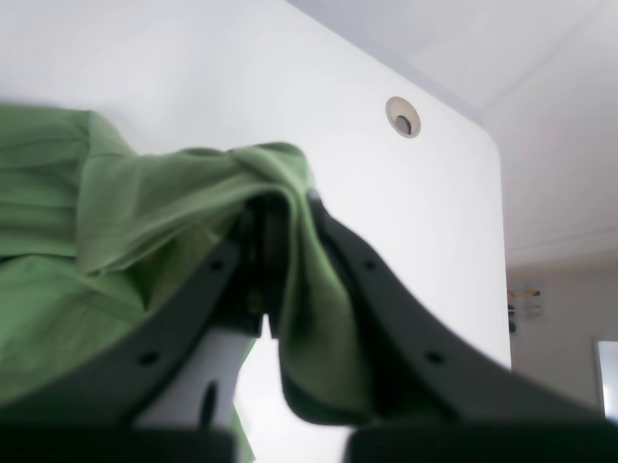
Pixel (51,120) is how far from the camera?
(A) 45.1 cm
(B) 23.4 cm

B

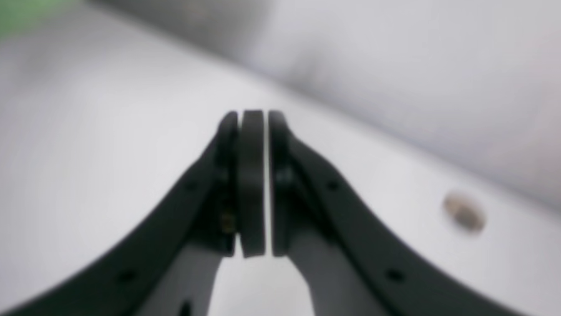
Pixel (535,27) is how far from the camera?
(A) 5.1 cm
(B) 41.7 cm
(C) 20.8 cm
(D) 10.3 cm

B

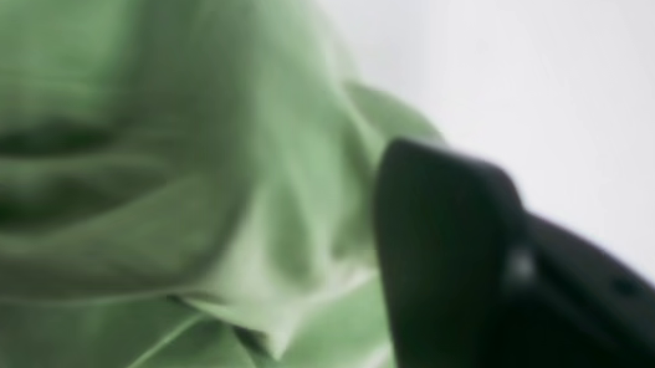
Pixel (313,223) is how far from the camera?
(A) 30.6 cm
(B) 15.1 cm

B

